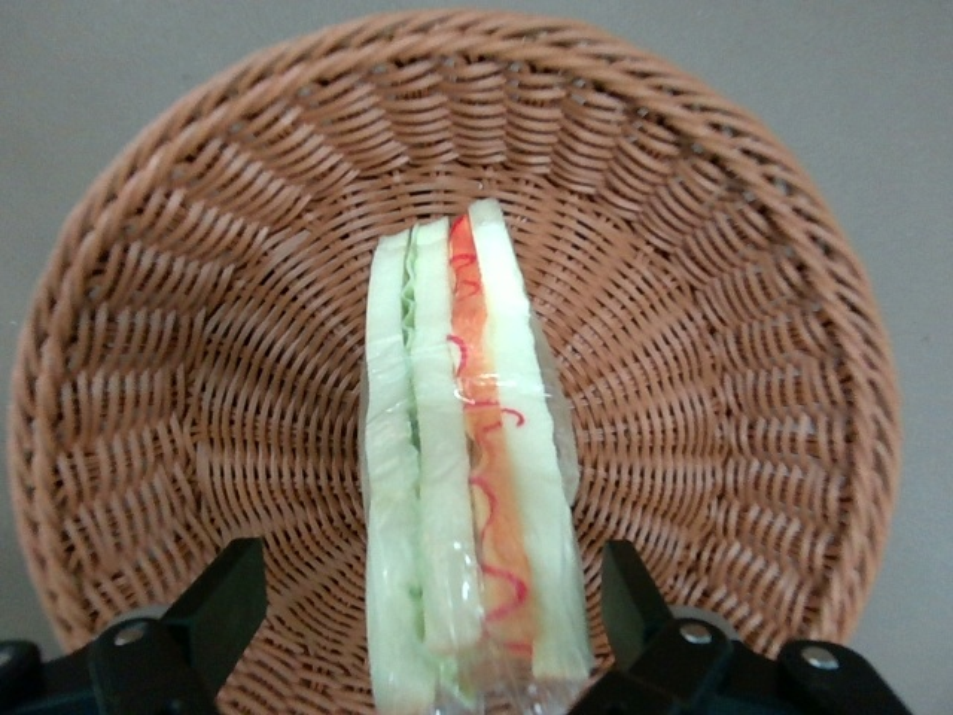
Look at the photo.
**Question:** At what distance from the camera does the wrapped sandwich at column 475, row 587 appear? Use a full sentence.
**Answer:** As far as I can tell, the wrapped sandwich at column 475, row 587 is 12.5 centimetres from the camera.

